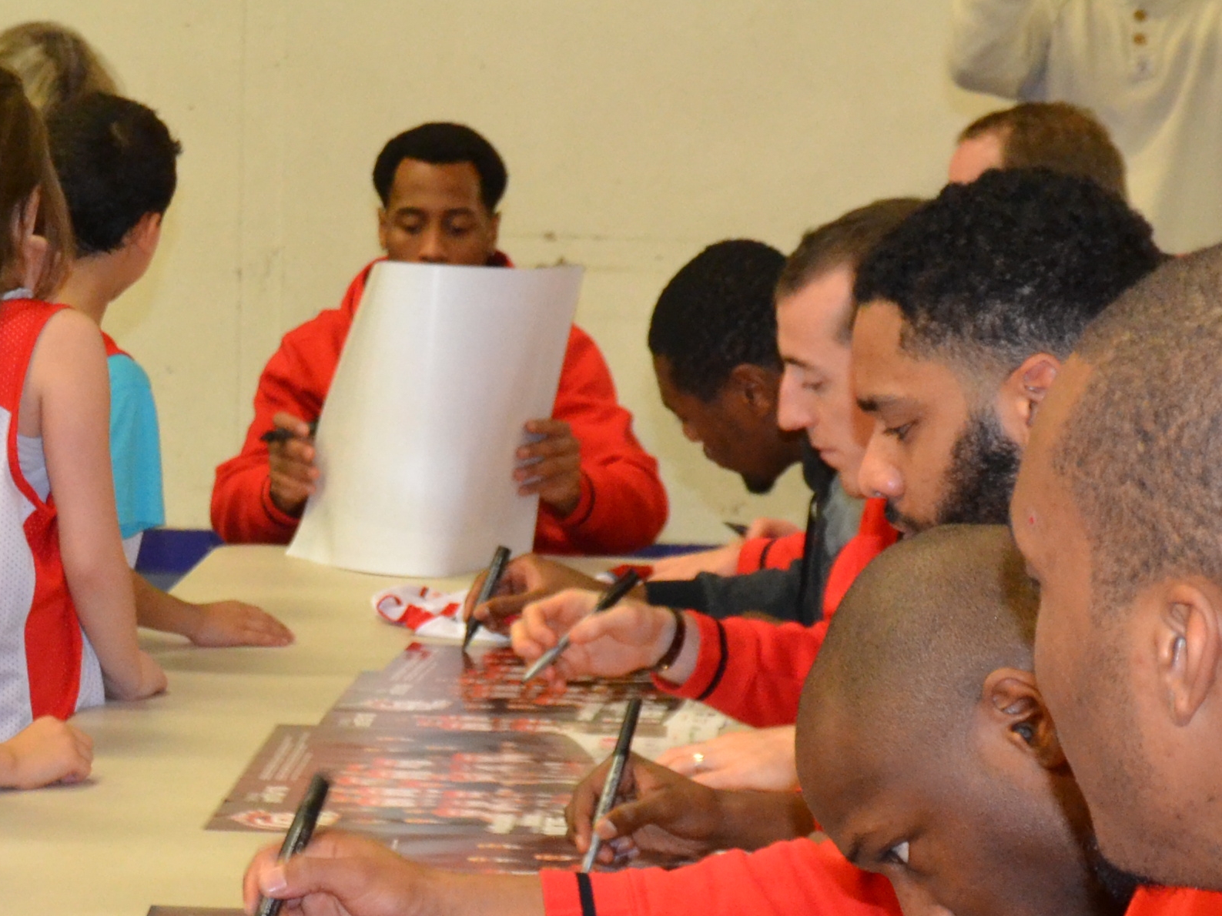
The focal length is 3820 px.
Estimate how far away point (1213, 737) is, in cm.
186.4
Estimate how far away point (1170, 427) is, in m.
1.852
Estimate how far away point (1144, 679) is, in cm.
187.5
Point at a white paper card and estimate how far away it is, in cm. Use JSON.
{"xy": [437, 416], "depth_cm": 421.0}
